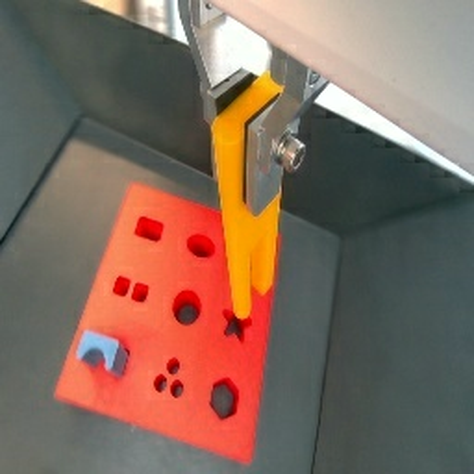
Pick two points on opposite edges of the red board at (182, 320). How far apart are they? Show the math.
Physical span ≈ 22.6 cm
Opposite edges: (93, 290), (265, 348)
Span in the image = √((265 − 93)² + (348 − 290)²) = 182 px
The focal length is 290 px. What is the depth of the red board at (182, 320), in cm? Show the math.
Distance from the camera = focal length × physical span ÷ span in the image = 290 × 22.6 ÷ 182 = 36.0 cm
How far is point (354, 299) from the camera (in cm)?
43.4
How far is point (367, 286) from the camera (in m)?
0.43
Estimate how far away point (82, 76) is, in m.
0.47
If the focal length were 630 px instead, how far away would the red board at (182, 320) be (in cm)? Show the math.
Distance from the camera = focal length × physical span ÷ span in the image = 630 × 22.6 ÷ 182 = 78.2 cm
